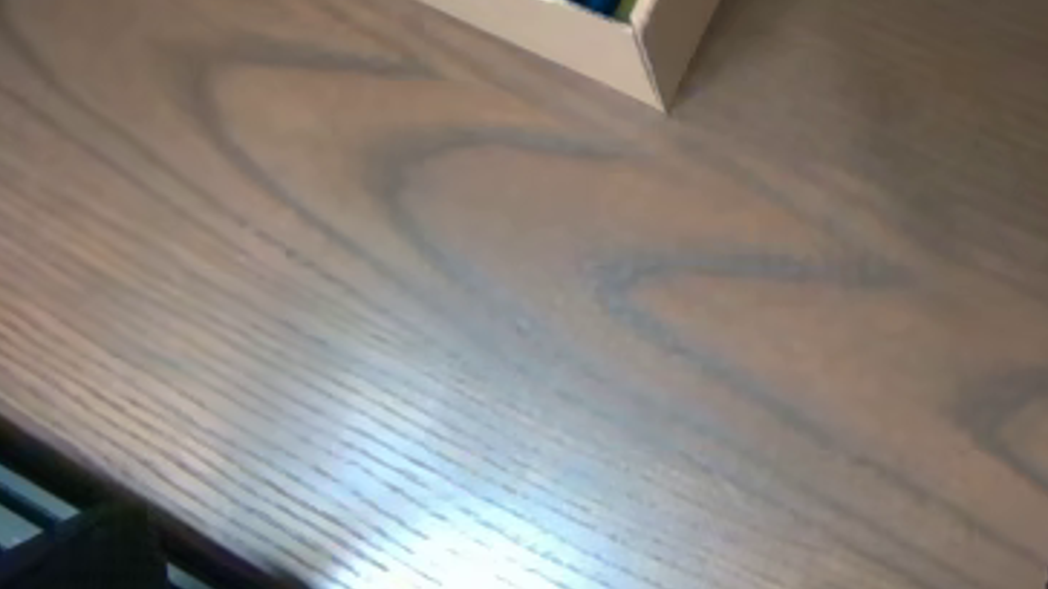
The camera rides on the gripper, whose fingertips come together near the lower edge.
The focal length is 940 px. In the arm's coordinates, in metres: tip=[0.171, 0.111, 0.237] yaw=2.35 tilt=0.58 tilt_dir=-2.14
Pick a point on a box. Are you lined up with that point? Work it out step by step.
Box: at (630, 56)
Spot straight below the gripper: (700, 416)
Error right in the picture ≈ -0.017 m
Error up in the picture ≈ 0.111 m
Picture right, in the arm's axes = (cos(yaw), sin(yaw)) = (cos(2.35), sin(2.35)) = (-0.703, 0.711)
Picture up, in the arm's axes = (-sin(yaw), cos(yaw)) = (-0.711, -0.703)
Move = error right × picture right + error up × picture up = -0.017 × (-0.703, 0.711) + 0.111 × (-0.711, -0.703) = (-0.067, -0.090) m
New position = tip + move = (0.171, 0.111) + (-0.067, -0.090) = (0.104, 0.021) m
Distance to move = √((-0.067)² + (-0.090)²) = 0.112 m
Lined up (within 0.02 m)? 0.112 ≥ 0.02, so no
